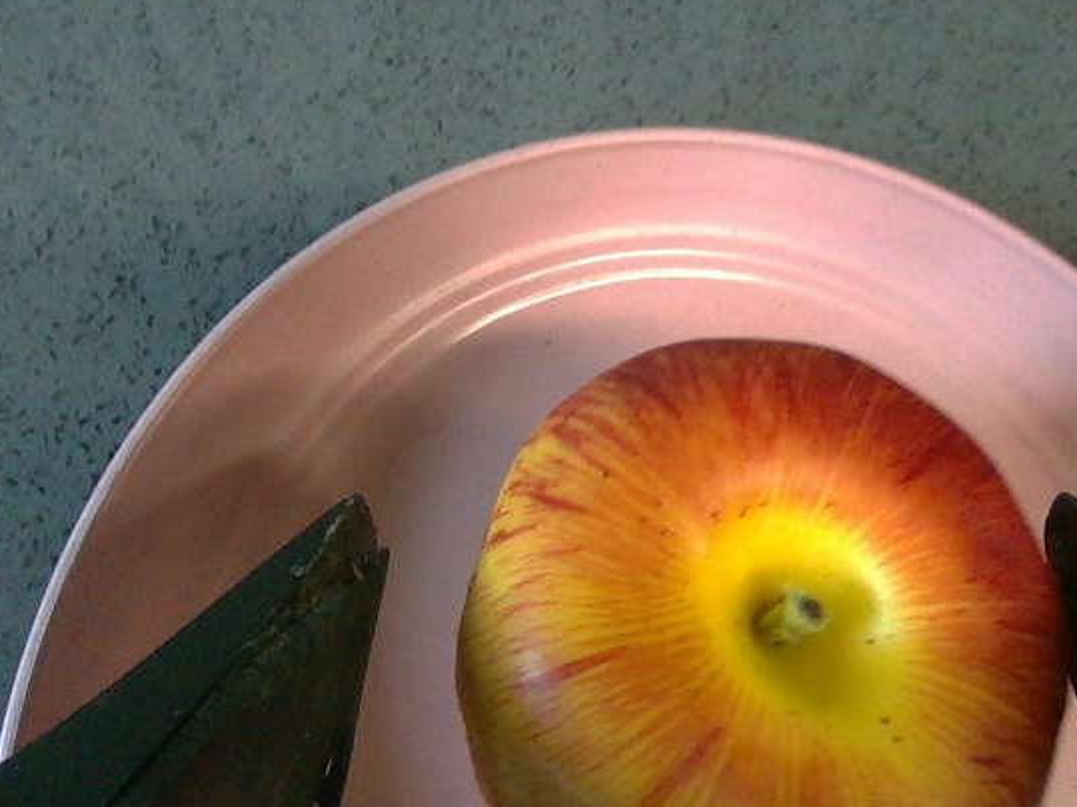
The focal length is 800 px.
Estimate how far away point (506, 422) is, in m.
0.15
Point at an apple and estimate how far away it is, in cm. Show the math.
Position in the image: (760, 586)
Edges: (476, 573), (1050, 573)
Size in pixels = 1050 - 476 = 574 px
Actual size ≈ 6.4 cm
Depth = focal length · actual size / size in pixels = 800 · 6.4 / 574 = 8.9 cm
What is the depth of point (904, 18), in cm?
23.2
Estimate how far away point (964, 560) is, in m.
0.08
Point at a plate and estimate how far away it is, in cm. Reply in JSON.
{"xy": [388, 372], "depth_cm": 15.0}
